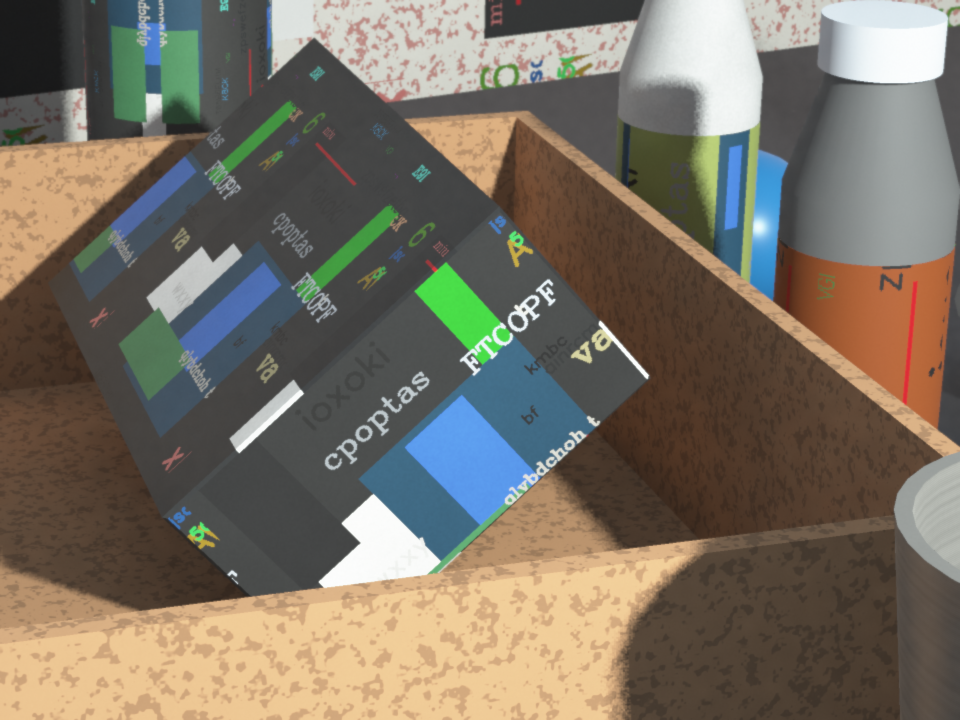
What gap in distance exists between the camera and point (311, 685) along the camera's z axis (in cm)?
43.2

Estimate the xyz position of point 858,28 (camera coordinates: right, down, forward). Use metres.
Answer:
(0.089, -0.078, 0.568)

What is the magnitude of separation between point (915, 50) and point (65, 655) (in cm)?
26.3

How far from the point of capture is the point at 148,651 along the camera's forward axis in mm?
419

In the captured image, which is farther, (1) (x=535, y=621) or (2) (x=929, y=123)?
(2) (x=929, y=123)

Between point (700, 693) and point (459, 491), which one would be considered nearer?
point (700, 693)

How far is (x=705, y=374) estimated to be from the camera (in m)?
0.61

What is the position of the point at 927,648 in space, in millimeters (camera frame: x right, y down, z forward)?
(71, 46, 385)

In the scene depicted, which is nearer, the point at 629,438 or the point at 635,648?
the point at 635,648

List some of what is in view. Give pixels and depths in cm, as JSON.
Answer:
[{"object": "box", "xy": [334, 342], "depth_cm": 53.0}]

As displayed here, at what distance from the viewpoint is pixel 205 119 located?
29.82 inches

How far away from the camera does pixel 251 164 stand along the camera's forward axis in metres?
0.63

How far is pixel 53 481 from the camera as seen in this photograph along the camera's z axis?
0.65 m

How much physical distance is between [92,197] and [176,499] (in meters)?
0.19

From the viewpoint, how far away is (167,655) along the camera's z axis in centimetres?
42.1

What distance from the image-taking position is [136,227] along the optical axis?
651 millimetres

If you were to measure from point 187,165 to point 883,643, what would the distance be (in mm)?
269

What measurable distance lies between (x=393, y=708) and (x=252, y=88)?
1.192 ft
